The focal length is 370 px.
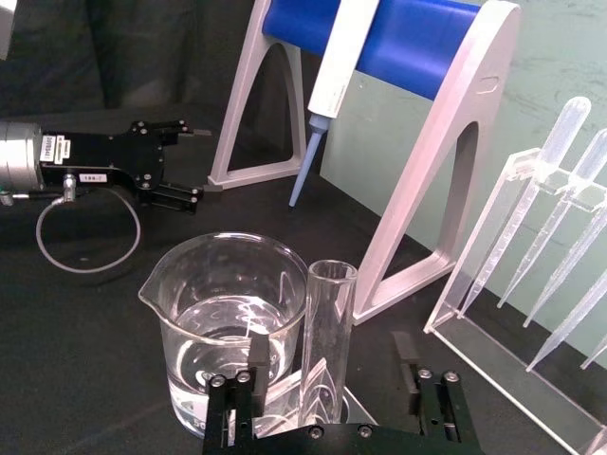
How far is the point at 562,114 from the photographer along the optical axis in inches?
9.64

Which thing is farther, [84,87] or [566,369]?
[84,87]

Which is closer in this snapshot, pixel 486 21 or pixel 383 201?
pixel 486 21

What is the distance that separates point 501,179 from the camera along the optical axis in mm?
273

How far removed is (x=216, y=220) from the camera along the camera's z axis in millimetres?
477

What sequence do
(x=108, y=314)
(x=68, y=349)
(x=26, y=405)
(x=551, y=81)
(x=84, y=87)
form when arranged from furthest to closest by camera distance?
1. (x=84, y=87)
2. (x=551, y=81)
3. (x=108, y=314)
4. (x=68, y=349)
5. (x=26, y=405)

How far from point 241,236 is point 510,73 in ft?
1.938

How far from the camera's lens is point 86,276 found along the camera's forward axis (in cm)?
37.1

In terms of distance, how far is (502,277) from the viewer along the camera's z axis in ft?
2.438

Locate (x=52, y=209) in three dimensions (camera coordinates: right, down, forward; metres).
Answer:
(-0.297, -0.022, 0.439)

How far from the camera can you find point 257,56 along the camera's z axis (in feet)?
1.518

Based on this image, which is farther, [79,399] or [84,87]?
[84,87]

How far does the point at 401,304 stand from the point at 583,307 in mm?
168

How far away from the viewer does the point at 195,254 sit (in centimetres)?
25.1

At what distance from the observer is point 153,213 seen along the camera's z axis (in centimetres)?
46.5

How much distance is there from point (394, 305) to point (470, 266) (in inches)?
4.05

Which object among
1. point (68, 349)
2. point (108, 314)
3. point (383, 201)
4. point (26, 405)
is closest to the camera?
point (26, 405)

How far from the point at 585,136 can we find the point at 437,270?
1.169 feet

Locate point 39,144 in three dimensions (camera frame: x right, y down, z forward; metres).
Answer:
(-0.218, -0.069, 0.307)

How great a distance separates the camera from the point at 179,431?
27.2 centimetres

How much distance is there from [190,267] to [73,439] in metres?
0.148

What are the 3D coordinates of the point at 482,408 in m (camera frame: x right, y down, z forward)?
(0.153, 0.154, 0.316)

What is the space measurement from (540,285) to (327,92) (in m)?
0.601
